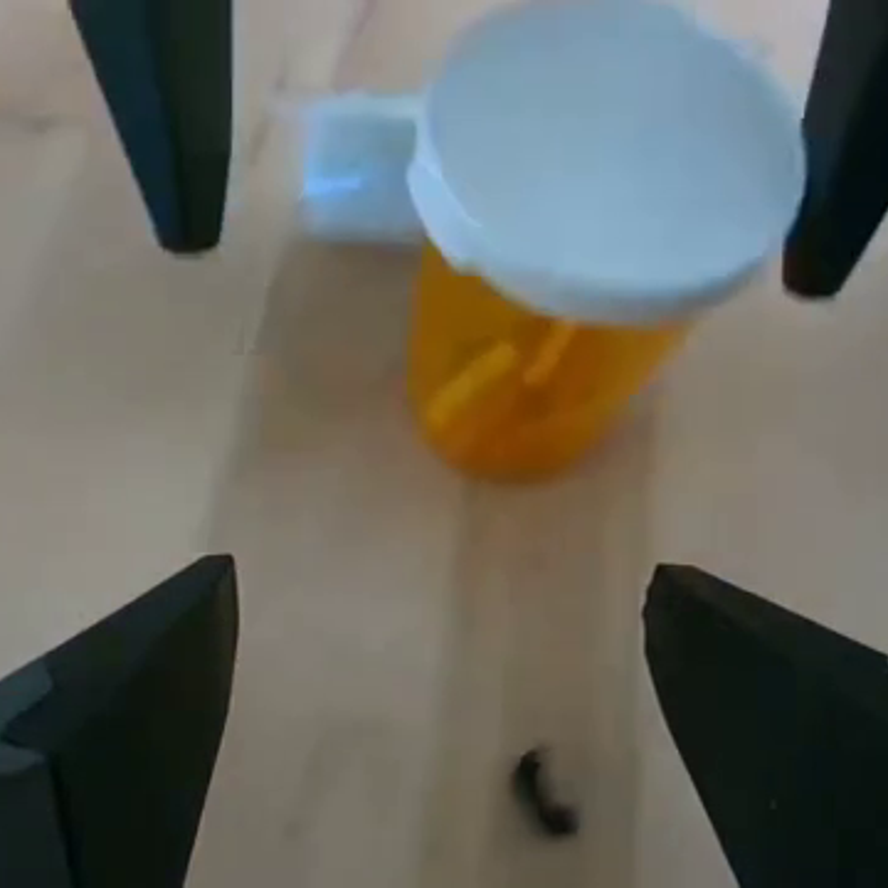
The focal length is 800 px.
### Say whether the white cap near (605, 176) is left of the gripper.
No

### quick one: wrist camera frame, up or down for the fingers to point at the white cap near (605, 176)
Up

### What's the z-distance of the white cap near (605, 176) from the camera?
86 mm

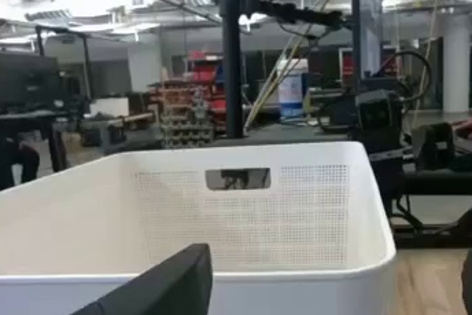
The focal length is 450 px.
### Say whether the white basket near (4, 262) is left of the gripper.
Yes

### What's the z-distance of the white basket from the camera?
339 mm

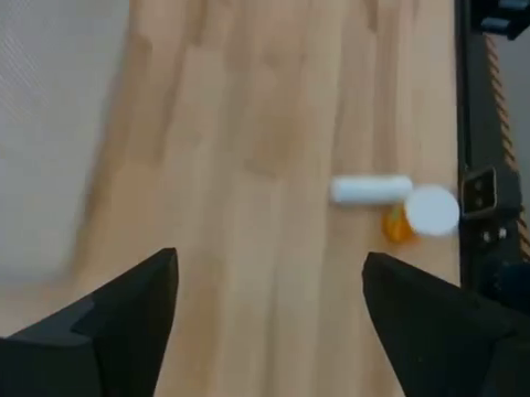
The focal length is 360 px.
### Say whether the white cap near (432, 211) is left of the gripper.
No

### What's the z-distance of the white cap near (432, 211) from the camera?
300 mm

